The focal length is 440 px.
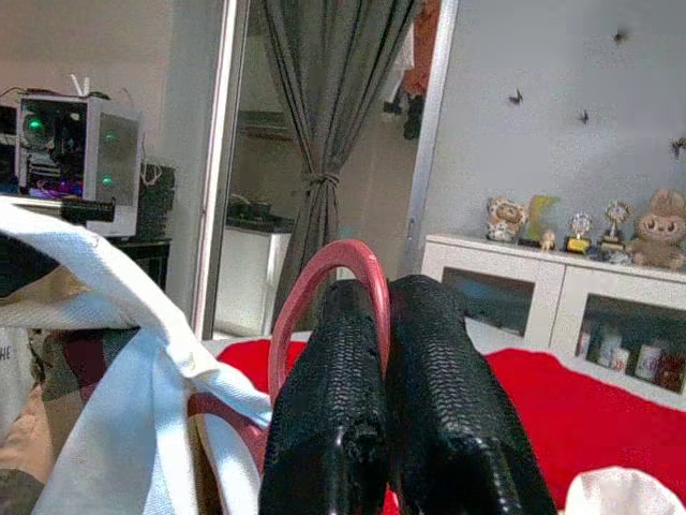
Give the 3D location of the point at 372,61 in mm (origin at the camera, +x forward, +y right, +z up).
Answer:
(1482, 101, 659)

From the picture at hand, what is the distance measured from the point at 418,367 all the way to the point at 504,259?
1.17m

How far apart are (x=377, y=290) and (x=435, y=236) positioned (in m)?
1.17

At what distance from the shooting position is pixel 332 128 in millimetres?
1542

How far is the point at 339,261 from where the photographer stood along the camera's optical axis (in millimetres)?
103

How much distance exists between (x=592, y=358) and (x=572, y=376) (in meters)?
0.44

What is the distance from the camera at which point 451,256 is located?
1.20m

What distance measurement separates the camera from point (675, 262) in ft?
4.04

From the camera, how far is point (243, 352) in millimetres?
629

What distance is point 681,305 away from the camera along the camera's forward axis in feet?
3.33

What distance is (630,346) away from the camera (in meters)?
1.09

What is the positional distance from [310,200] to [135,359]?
4.607ft

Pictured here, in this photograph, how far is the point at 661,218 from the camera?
124.3cm

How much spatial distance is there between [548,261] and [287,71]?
1089 millimetres

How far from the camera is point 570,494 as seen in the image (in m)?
0.35

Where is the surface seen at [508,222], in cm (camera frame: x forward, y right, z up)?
(141.9, 54.5, 10.0)

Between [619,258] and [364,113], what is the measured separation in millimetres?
901

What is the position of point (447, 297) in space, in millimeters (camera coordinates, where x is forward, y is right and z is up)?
(81, 20, -8)
